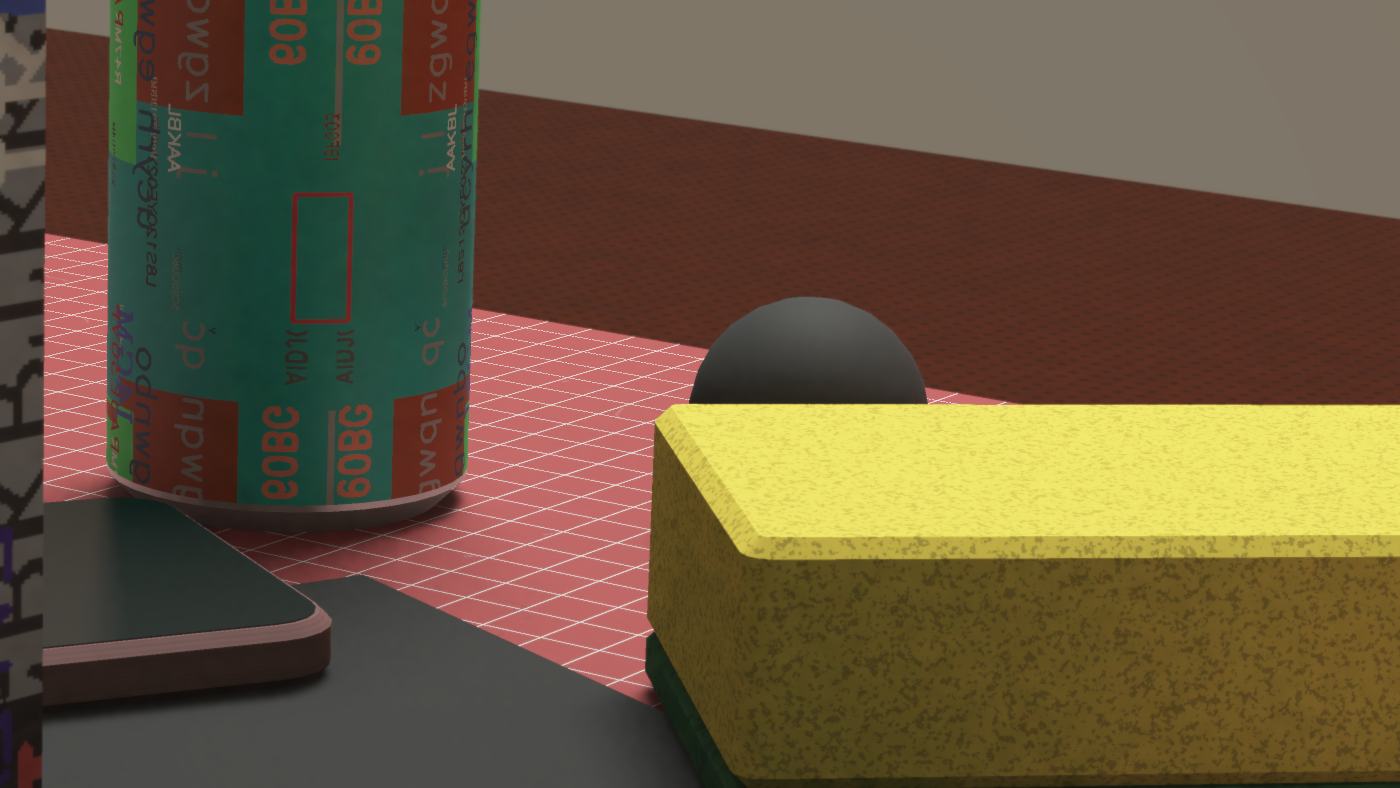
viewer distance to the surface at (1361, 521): 46.9cm
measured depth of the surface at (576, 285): 448.6cm
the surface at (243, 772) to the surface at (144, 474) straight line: 12.0cm
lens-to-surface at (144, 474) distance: 58.8cm
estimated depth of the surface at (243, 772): 47.6cm
